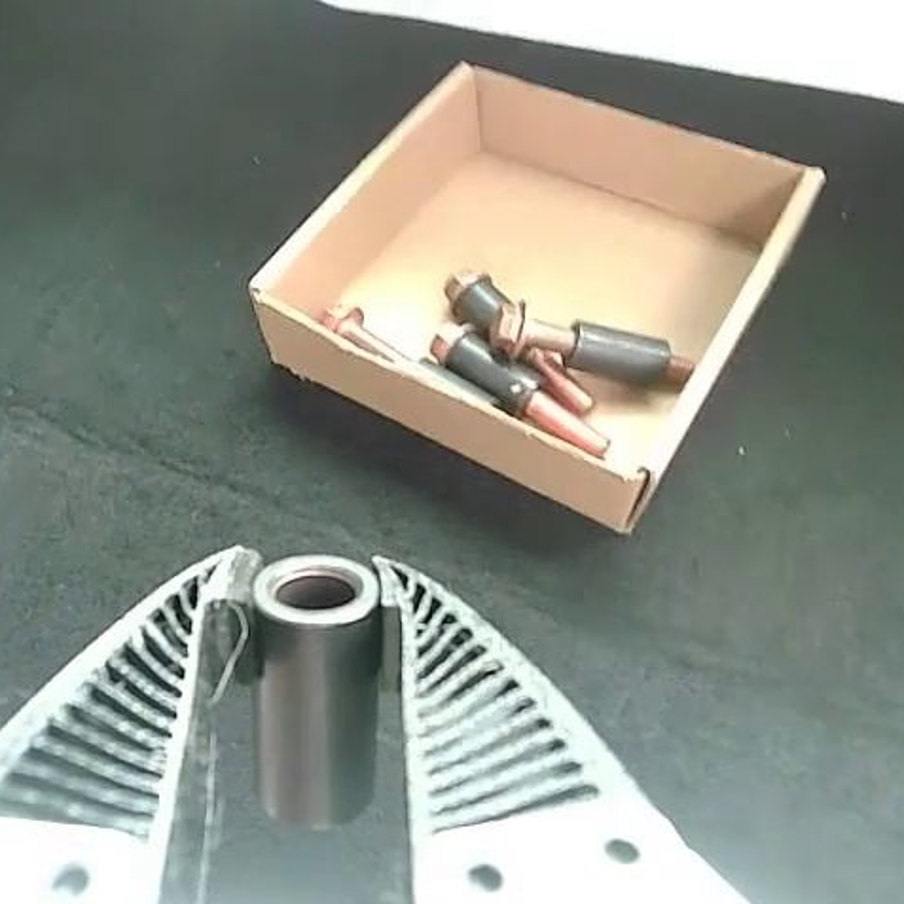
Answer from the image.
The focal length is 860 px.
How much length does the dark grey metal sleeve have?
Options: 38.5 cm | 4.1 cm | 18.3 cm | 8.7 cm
4.1 cm
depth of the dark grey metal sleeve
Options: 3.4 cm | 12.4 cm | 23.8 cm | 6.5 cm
12.4 cm
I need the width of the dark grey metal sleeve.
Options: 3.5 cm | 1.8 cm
1.8 cm
